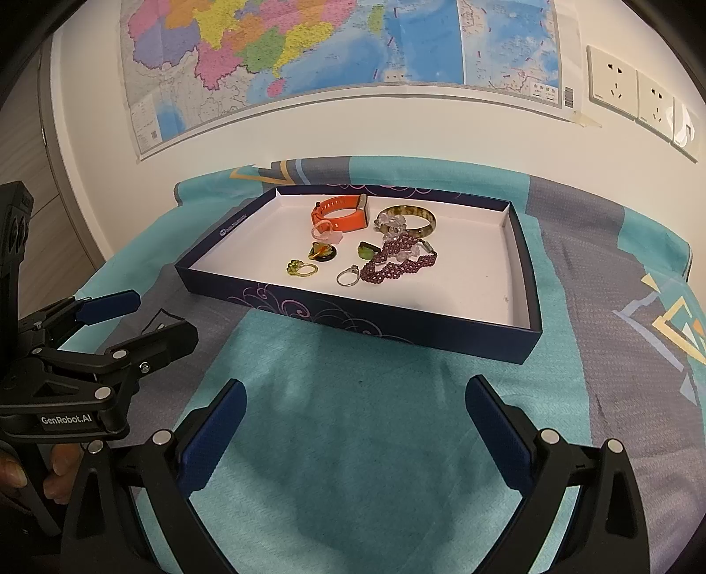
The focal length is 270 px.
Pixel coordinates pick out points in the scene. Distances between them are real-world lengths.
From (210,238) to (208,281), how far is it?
75 millimetres

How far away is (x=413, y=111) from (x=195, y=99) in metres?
0.42

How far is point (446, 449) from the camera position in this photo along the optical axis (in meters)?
0.12

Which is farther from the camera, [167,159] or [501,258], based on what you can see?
[167,159]

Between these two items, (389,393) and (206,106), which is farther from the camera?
(206,106)

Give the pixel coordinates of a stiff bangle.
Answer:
[412, 218]

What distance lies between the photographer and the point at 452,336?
14.8 centimetres

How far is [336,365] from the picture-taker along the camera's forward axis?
0.16m

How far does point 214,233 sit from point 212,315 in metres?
0.10

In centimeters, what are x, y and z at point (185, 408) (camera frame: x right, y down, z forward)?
(-11.2, 6.9, 14.6)

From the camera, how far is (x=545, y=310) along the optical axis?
171 mm

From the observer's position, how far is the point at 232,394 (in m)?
0.10

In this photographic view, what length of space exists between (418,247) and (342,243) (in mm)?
75

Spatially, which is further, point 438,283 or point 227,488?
point 438,283

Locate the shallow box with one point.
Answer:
(521,247)

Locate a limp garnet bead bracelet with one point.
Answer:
(397, 262)

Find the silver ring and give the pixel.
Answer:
[348,277]

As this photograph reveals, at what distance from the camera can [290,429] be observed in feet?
0.44

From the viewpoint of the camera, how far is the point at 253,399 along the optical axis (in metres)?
0.15

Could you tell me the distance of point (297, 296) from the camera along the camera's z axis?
17.3 centimetres

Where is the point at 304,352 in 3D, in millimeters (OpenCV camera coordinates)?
(-33, 30, 172)

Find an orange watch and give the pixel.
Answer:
(339, 214)
